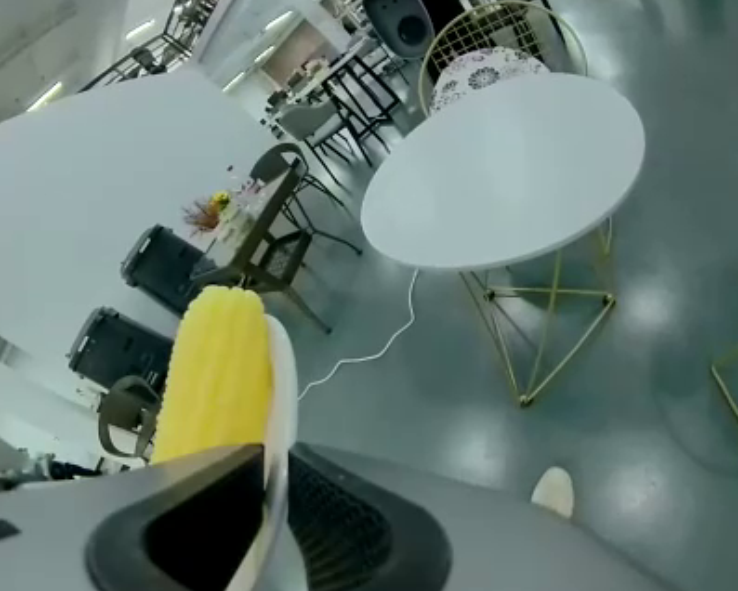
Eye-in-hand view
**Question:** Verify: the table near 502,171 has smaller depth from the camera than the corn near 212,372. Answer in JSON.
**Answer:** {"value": false}

